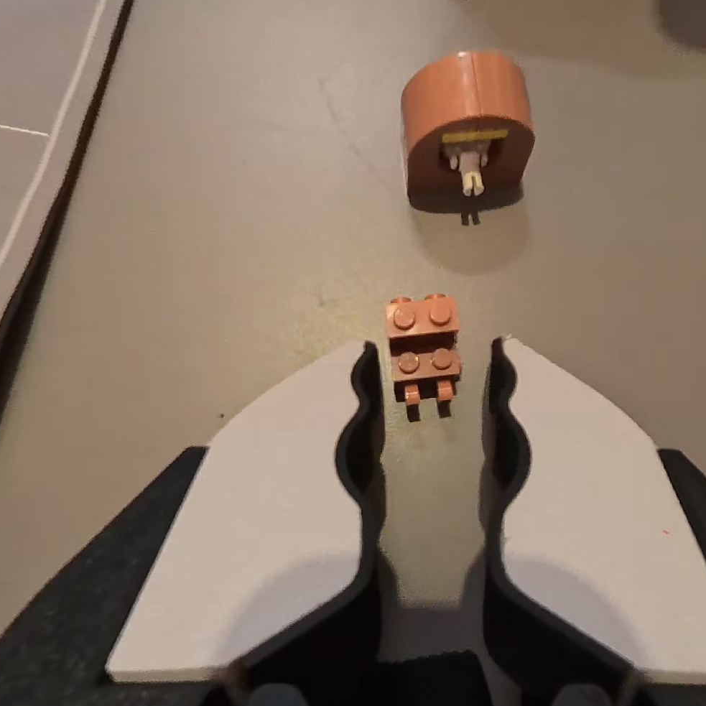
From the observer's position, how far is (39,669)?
65mm

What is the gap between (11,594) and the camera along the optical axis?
143 mm

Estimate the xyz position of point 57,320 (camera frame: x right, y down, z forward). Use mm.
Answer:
(-72, -7, 160)

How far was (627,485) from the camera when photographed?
0.08m

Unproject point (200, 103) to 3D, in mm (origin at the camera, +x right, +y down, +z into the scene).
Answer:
(-40, -68, 173)

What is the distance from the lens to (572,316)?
0.15m

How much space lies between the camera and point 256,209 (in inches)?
6.47

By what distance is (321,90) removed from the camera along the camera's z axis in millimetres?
172

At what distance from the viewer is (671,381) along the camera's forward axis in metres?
0.14

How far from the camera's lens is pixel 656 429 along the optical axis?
142 mm

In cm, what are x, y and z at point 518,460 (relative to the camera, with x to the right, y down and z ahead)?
(2.7, 1.7, 8.9)

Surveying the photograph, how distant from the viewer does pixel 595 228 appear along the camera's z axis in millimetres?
157
